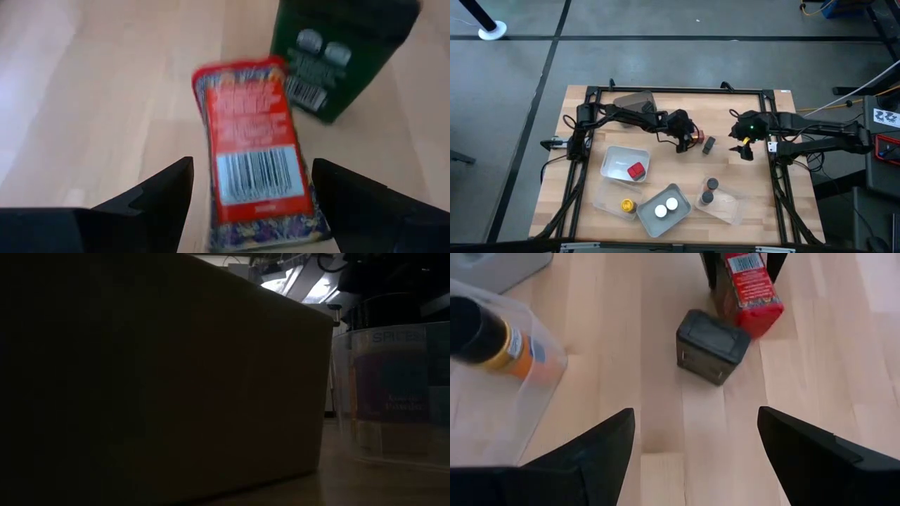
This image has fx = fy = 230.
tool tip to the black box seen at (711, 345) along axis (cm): 8.7
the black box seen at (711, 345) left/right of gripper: right
